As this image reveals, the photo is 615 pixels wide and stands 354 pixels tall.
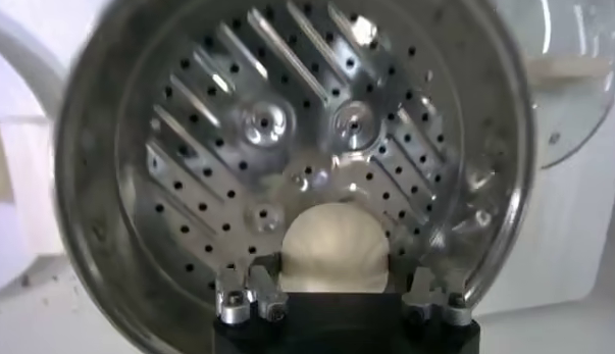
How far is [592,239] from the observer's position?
569 mm

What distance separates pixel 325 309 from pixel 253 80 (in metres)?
0.18

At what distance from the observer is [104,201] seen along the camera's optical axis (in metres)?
0.21

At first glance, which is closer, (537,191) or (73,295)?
(73,295)

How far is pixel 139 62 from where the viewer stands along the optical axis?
0.680 feet

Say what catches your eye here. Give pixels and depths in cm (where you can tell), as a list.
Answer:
- tray (296, 146): 25.8 cm
- baozi (332, 248)

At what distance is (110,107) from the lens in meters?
0.20

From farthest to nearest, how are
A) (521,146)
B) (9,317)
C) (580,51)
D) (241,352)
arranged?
(580,51), (9,317), (521,146), (241,352)

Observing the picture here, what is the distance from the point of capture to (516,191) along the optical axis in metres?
0.25

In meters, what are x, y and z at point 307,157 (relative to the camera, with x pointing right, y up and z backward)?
(0.000, 0.015, -0.262)

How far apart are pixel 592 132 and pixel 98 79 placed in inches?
25.49

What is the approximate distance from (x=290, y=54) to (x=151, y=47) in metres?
0.10

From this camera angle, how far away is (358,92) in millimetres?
259

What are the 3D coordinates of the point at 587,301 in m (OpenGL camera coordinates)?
(0.493, -0.219, -0.568)

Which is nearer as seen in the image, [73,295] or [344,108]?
[344,108]

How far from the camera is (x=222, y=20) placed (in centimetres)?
25.5

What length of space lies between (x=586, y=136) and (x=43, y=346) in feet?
2.68

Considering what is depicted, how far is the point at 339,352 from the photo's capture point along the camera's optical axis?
124mm
